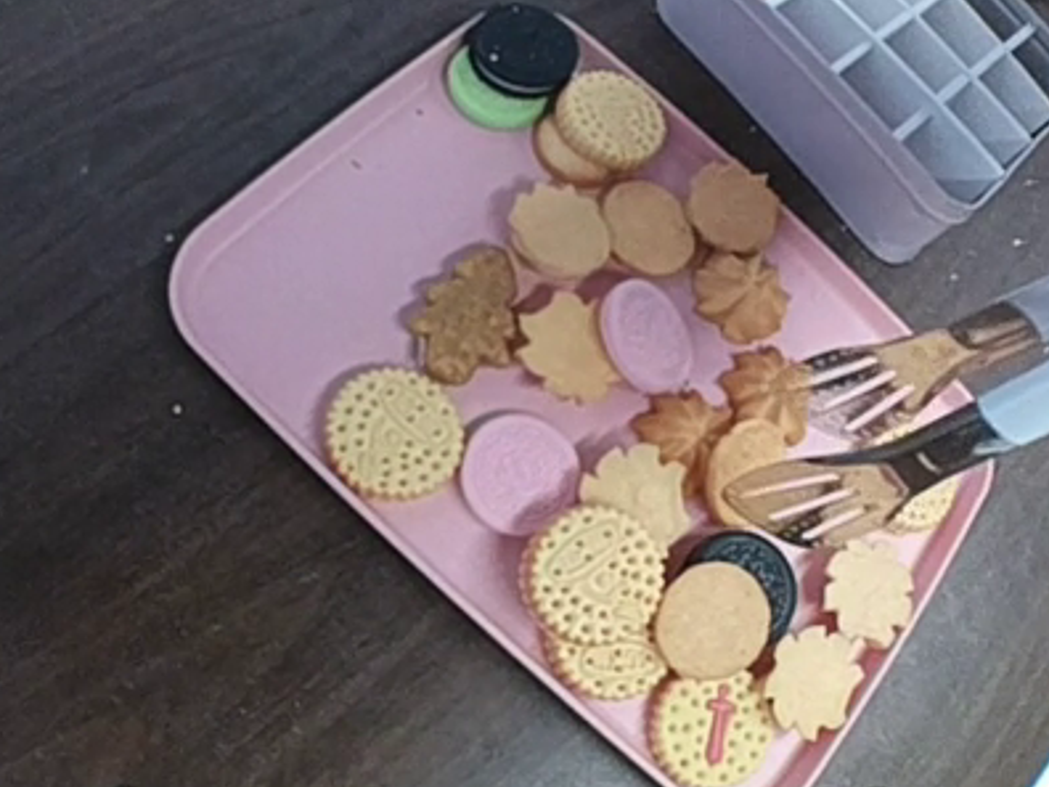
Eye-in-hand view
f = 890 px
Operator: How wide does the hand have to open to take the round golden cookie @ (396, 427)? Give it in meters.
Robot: Around 0.05 meters across.
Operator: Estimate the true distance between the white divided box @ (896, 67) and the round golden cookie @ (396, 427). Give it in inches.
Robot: About 11 inches.
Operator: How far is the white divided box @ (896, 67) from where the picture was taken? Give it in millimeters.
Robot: Looks like 363 millimeters.
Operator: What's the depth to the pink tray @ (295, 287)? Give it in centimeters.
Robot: The camera is 32 centimeters from the pink tray @ (295, 287).
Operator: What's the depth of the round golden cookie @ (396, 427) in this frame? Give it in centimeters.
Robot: Looks like 31 centimeters.
